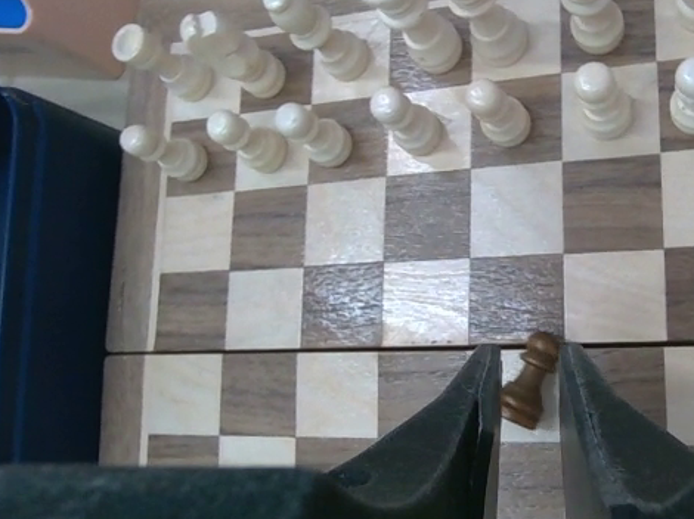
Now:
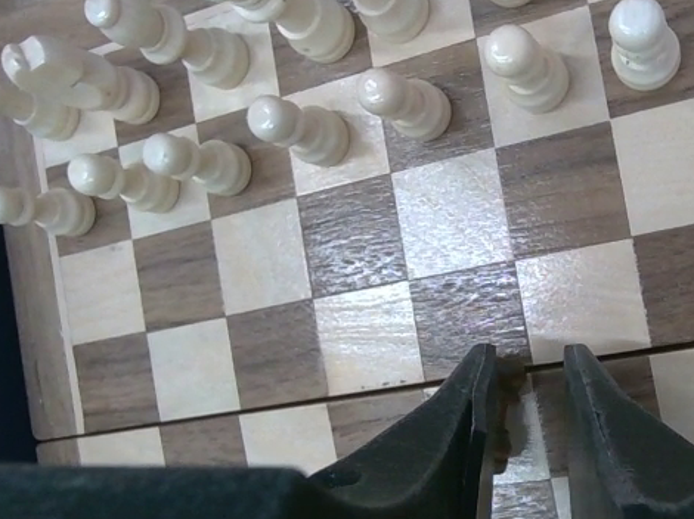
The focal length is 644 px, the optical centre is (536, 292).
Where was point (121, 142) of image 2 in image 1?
[243, 110]
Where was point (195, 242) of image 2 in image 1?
[290, 201]
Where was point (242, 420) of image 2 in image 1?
[300, 358]
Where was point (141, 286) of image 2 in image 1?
[233, 231]
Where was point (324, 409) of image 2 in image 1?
[374, 356]
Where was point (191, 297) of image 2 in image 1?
[276, 246]
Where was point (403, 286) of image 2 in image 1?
[464, 263]
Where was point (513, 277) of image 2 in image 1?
[559, 268]
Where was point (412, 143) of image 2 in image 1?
[493, 148]
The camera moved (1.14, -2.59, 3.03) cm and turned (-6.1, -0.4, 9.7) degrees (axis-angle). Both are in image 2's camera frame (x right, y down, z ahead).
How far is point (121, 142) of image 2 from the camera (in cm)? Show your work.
In image 1: (243, 110)
Lens distortion: small
Corrected for the turn = (243, 110) rotated by (6.1, 0.4, -9.7) degrees = (206, 89)
Parallax in x = 206 - 121 = 85 px
Pixels from centre = 206 - 536 = -330 px
Depth = (focal length * move right - pixels from centre * move ahead) / parallax = (644 * 1.14 - (-330) * 3.03) / 85 = (734.16 - (-999.9)) / 85 = 1734.06 / 85 = 20.4 cm
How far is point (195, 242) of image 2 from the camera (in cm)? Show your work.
In image 1: (290, 201)
Lens distortion: small
Corrected for the turn = (290, 201) rotated by (6.1, 0.4, -9.7) degrees = (273, 174)
Parallax in x = 273 - 195 = 78 px
Pixels from centre = 273 - 536 = -263 px
Depth = (focal length * move right - pixels from centre * move ahead) / parallax = (644 * 1.14 - (-263) * 3.03) / 78 = (734.16 - (-796.89)) / 78 = 1531.05 / 78 = 19.6 cm
